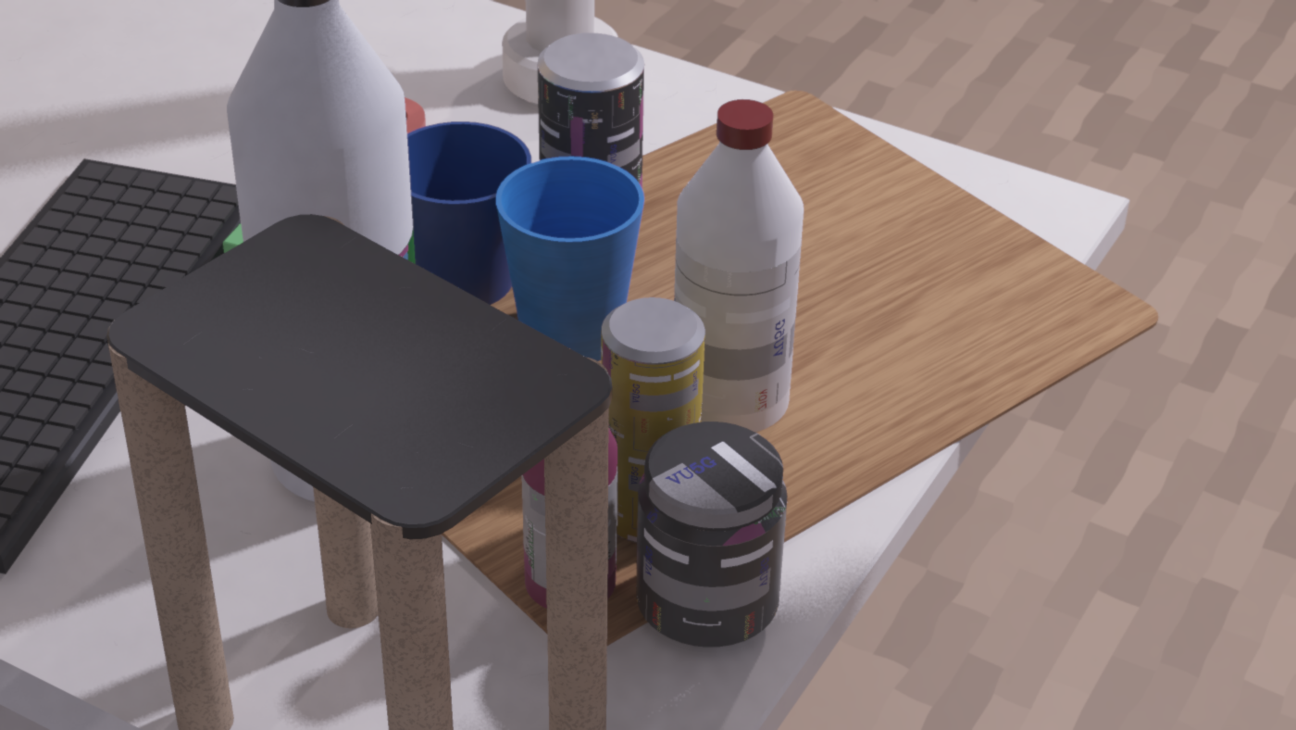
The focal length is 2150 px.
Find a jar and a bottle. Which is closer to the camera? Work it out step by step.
Jar: at (710, 534), depth ≈ 105.3 cm
Bottle: at (741, 269), depth ≈ 115.9 cm
Comparison: 105.3 < 115.9
Closer: jar
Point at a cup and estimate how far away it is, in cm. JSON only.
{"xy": [464, 226], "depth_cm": 126.8}
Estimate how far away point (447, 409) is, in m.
0.878
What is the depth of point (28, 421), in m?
1.212
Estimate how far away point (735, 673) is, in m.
1.095
